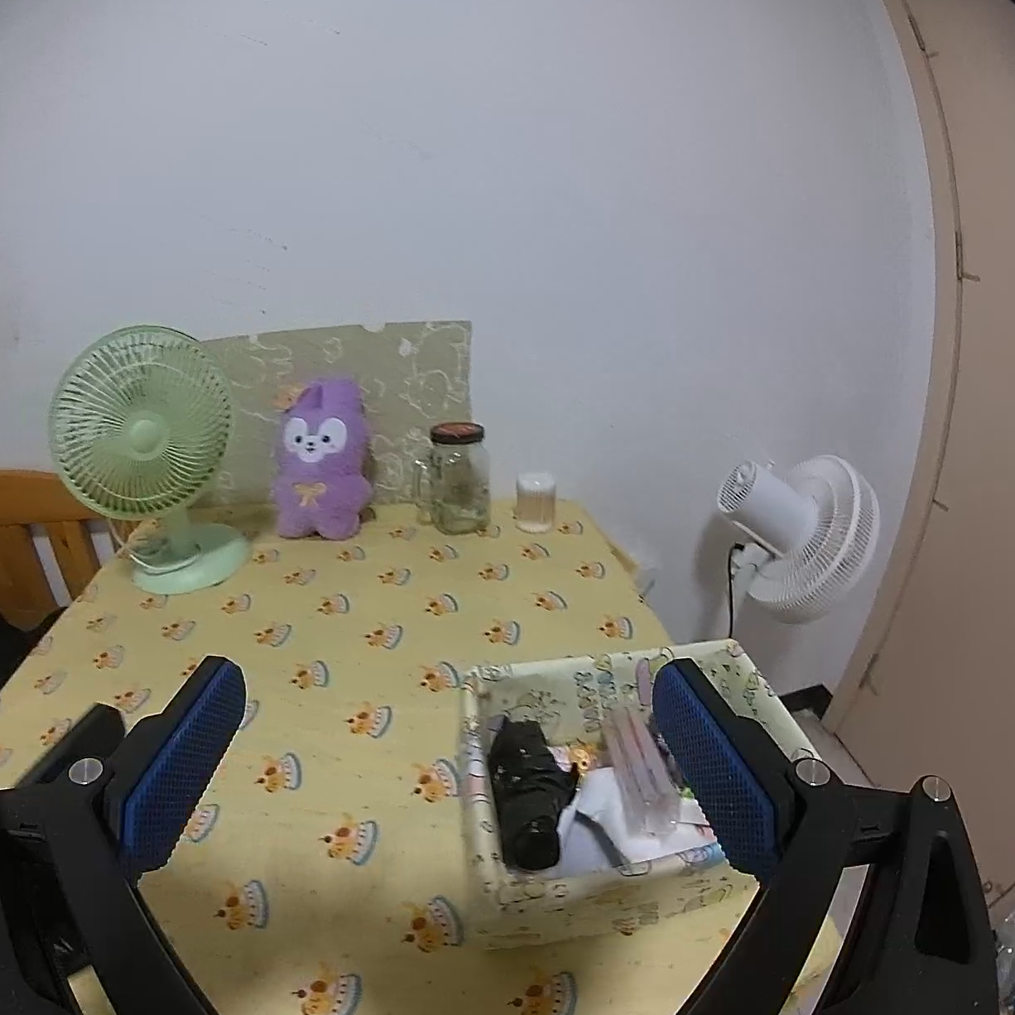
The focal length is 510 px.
Should a gripper that must stay clear of the green desk fan at <145, 455> avoid moving left from the white floor fan at <794, 534>, as seen by the camera? Yes
Scanning the image from left to right, is the purple plush bunny passed before the green desk fan at <145, 455>? No
If the gripper traveled in a straight line from the camera to each object, which trip would be shorter, the green desk fan at <145, 455> or the purple plush bunny? The green desk fan
